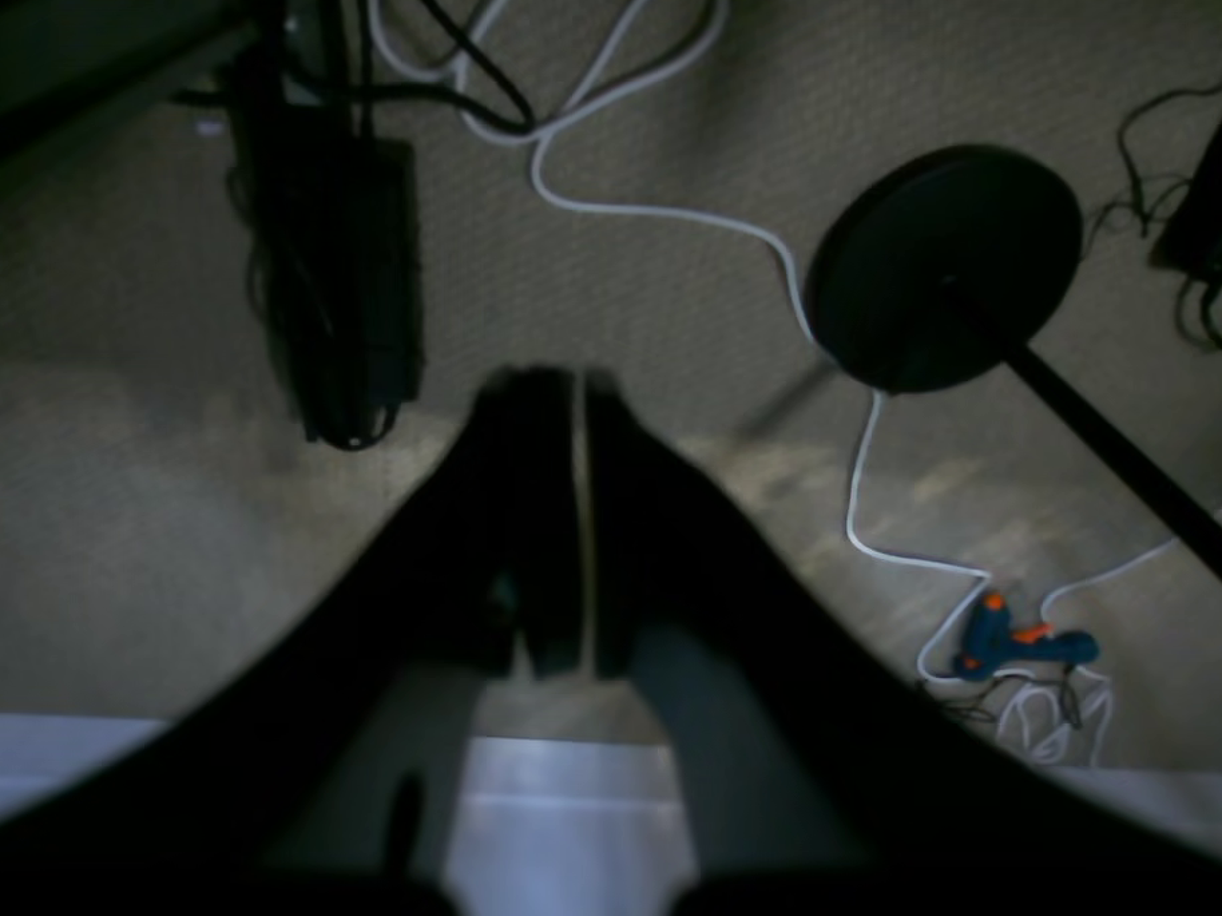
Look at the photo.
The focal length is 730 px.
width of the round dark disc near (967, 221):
14.4 cm.
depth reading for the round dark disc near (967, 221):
56.9 cm.
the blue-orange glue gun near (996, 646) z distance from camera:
94.1 cm.
